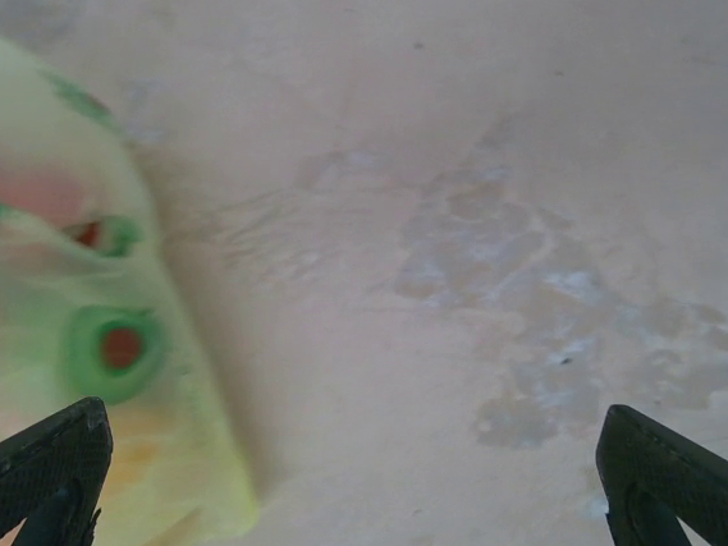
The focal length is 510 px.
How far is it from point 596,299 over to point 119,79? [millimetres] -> 337
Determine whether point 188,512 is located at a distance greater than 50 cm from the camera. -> Nope.
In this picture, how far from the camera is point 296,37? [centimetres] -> 32.2
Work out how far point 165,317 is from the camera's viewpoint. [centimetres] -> 22.8
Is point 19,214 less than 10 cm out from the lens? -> Nope.
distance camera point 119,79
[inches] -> 13.6
